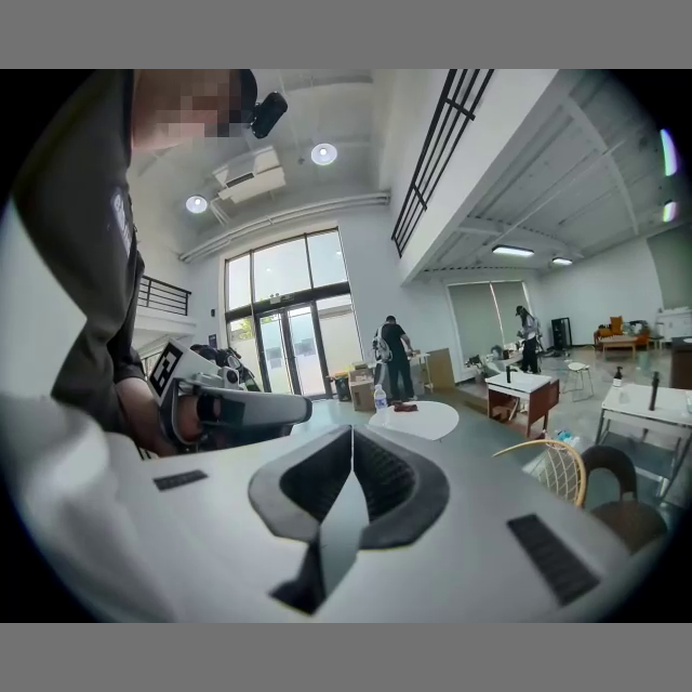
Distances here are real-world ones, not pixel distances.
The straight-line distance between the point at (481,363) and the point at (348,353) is 11.8 feet.
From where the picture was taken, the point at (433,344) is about 11.9 feet away.
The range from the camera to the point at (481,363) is 12.1 feet.
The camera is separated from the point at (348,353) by 12.7 feet.
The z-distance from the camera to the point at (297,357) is 12.7 feet.
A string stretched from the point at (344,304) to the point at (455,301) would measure 9.6 feet.
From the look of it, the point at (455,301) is 12.5 feet from the camera.
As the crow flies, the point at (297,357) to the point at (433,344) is 10.7 feet.
